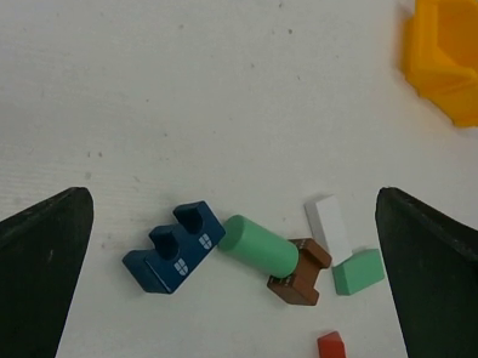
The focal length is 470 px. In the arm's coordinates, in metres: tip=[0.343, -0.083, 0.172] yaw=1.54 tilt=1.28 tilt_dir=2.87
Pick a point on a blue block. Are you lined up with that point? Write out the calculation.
Blue block: at (159, 268)
Where the gripper would land if lowered straight down: (50, 263)
Gap right in the picture ≈ 0.056 m
Gap up in the picture ≈ -0.001 m
Picture right, in the arm's axes = (cos(yaw), sin(yaw)) = (cos(1.54), sin(1.54)) = (0.031, 1.000)
Picture up, in the arm's axes = (-sin(yaw), cos(yaw)) = (-1.000, 0.031)
Move = gap right × picture right + gap up × picture up = 0.056 × (0.031, 1.000) + (-0.001) × (-1.000, 0.031) = (0.003, 0.056) m
Target = tip + move = (0.343, -0.083) + (0.003, 0.056) = (0.346, -0.027) m
Distance to move = √(0.003² + 0.056²) = 0.056 m
Lined up (within 0.02 m)? 0.056 ≥ 0.02, so no
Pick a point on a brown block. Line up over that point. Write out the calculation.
Brown block: at (294, 289)
Where the gripper would land if lowered straight down: (50, 263)
Gap right in the picture ≈ 0.174 m
Gap up in the picture ≈ -0.010 m
Picture right, in the arm's axes = (cos(yaw), sin(yaw)) = (cos(1.54), sin(1.54)) = (0.031, 1.000)
Picture up, in the arm's axes = (-sin(yaw), cos(yaw)) = (-1.000, 0.031)
Move = gap right × picture right + gap up × picture up = 0.174 × (0.031, 1.000) + (-0.010) × (-1.000, 0.031) = (0.015, 0.174) m
Target = tip + move = (0.343, -0.083) + (0.015, 0.174) = (0.358, 0.091) m
Distance to move = √(0.015² + 0.174²) = 0.175 m
Lined up before the move (within 0.02 m)? 0.175 ≥ 0.02, so no
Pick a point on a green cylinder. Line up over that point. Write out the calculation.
Green cylinder: at (249, 242)
Where the gripper would land if lowered straight down: (50, 263)
Gap right in the picture ≈ 0.128 m
Gap up in the picture ≈ 0.021 m
Picture right, in the arm's axes = (cos(yaw), sin(yaw)) = (cos(1.54), sin(1.54)) = (0.031, 1.000)
Picture up, in the arm's axes = (-sin(yaw), cos(yaw)) = (-1.000, 0.031)
Move = gap right × picture right + gap up × picture up = 0.128 × (0.031, 1.000) + 0.021 × (-1.000, 0.031) = (-0.017, 0.129) m
Target = tip + move = (0.343, -0.083) + (-0.017, 0.129) = (0.326, 0.046) m
Distance to move = √((-0.017)² + 0.129²) = 0.130 m
Lined up before the move (within 0.02 m)? 0.130 ≥ 0.02, so no
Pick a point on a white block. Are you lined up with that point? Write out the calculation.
White block: at (324, 214)
Where the gripper would land if lowered straight down: (50, 263)
Gap right in the picture ≈ 0.230 m
Gap up in the picture ≈ 0.058 m
Picture right, in the arm's axes = (cos(yaw), sin(yaw)) = (cos(1.54), sin(1.54)) = (0.031, 1.000)
Picture up, in the arm's axes = (-sin(yaw), cos(yaw)) = (-1.000, 0.031)
Move = gap right × picture right + gap up × picture up = 0.230 × (0.031, 1.000) + 0.058 × (-1.000, 0.031) = (-0.051, 0.232) m
Target = tip + move = (0.343, -0.083) + (-0.051, 0.232) = (0.292, 0.149) m
Distance to move = √((-0.051)² + 0.232²) = 0.238 m
Lined up (within 0.02 m)? 0.238 ≥ 0.02, so no
